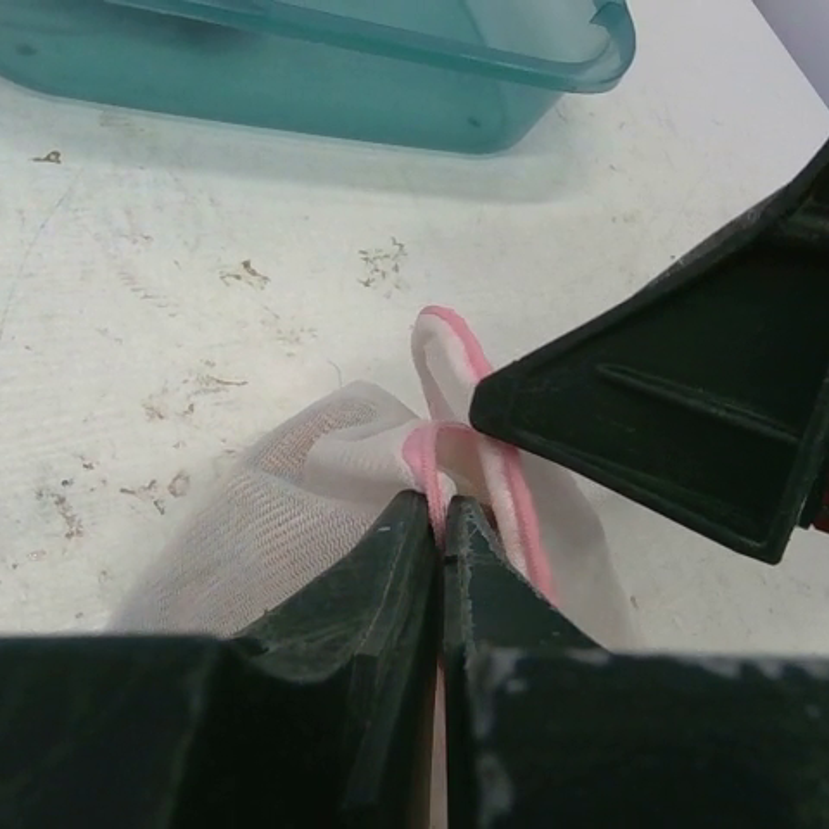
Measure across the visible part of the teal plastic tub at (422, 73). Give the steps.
Actual size ≈ 28.8 cm
Edges: (6, 75), (620, 75)
Size in pixels = 620 - 6 = 614 px
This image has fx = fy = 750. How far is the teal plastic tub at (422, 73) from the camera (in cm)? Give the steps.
Depth = focal length · actual size / size in pixels = 750 · 28.8 / 614 = 35.2 cm
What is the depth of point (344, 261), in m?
0.36
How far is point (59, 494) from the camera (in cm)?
26.1
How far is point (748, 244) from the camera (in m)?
0.15
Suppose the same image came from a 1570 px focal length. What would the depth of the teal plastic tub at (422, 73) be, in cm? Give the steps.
Depth = focal length · actual size / size in pixels = 1570 · 28.8 / 614 = 73.6 cm
